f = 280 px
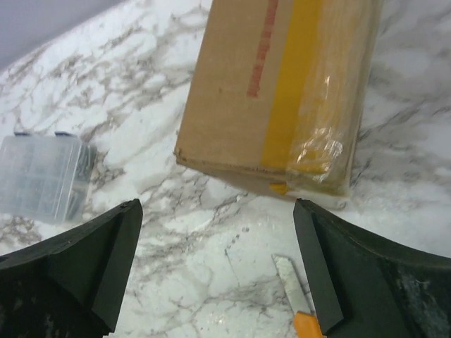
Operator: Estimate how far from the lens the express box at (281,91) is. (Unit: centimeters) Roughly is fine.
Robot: 18 cm
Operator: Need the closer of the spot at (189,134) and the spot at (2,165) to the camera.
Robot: the spot at (189,134)
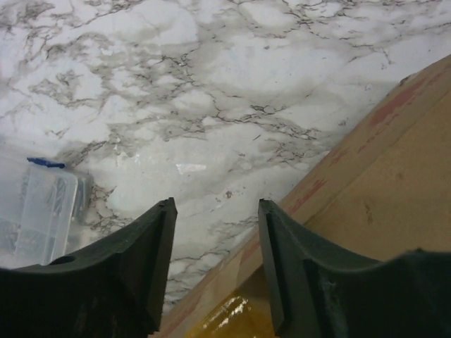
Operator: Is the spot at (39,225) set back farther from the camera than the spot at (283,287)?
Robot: yes
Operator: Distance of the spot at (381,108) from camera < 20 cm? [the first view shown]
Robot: no
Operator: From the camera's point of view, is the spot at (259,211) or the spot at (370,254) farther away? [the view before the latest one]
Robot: the spot at (259,211)
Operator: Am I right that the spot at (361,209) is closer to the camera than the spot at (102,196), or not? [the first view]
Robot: yes
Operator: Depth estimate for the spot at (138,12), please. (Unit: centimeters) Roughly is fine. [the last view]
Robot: 30 cm
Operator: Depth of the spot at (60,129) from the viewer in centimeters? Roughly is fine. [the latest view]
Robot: 32 cm
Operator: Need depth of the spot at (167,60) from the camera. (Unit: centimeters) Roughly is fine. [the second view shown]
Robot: 29 cm
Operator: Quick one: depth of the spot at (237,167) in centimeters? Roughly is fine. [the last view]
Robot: 28 cm
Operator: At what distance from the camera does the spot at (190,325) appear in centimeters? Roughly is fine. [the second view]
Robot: 16 cm
